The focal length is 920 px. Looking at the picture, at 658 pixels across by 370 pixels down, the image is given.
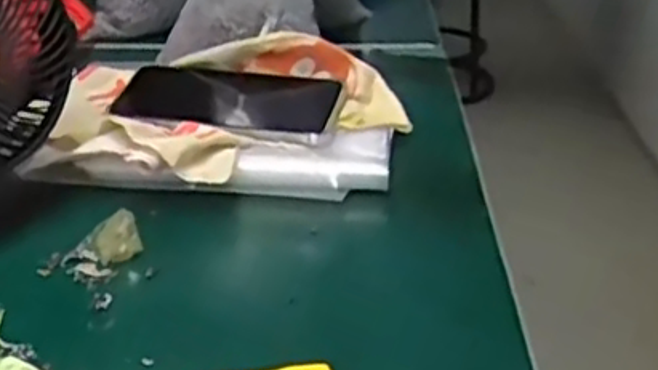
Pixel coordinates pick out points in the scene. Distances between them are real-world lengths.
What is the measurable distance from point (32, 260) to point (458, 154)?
1.042 feet

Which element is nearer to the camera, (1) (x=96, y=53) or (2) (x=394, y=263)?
(2) (x=394, y=263)

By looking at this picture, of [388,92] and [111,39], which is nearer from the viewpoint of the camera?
[388,92]

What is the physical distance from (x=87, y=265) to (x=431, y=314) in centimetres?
20.0

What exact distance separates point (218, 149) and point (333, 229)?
92 millimetres

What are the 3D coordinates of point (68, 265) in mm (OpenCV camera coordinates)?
(-155, 48, 535)

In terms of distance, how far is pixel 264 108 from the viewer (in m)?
0.745

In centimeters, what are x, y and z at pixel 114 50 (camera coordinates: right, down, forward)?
(-20.6, -13.0, 87.2)

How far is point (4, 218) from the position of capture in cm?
55.6

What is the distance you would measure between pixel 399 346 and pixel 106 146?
22.8 centimetres

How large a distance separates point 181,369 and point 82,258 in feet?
0.362

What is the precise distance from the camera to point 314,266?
1.839 ft

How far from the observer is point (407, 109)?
702mm

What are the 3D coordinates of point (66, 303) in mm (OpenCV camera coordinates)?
(-148, 67, 507)

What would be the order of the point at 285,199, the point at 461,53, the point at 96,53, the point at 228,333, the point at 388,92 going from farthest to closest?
the point at 461,53 → the point at 96,53 → the point at 388,92 → the point at 285,199 → the point at 228,333

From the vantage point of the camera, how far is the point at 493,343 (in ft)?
1.616

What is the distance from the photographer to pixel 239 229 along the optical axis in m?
0.592

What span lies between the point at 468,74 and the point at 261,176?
233.3 centimetres

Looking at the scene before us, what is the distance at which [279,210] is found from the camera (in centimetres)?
60.4

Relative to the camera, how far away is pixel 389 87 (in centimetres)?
70.9

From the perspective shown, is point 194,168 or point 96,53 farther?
point 96,53

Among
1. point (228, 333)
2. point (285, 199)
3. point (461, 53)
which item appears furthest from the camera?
point (461, 53)

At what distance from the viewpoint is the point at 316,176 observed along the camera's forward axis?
0.613m
